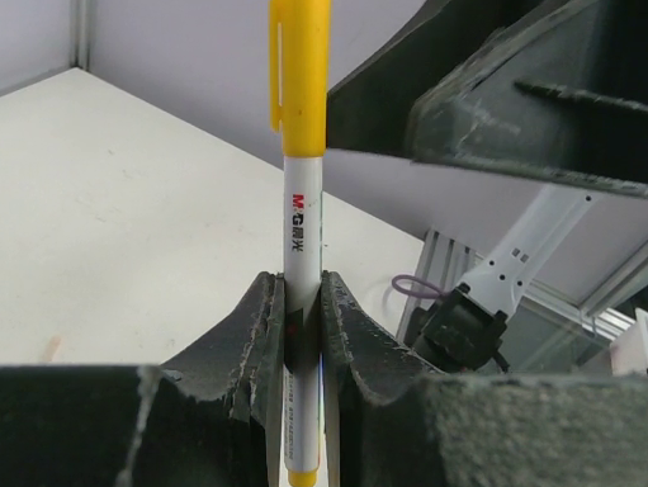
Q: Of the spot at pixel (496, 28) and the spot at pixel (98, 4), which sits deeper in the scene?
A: the spot at pixel (98, 4)
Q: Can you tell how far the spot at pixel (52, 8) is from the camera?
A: 78.8 centimetres
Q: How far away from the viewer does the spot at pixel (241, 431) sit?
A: 5.3 centimetres
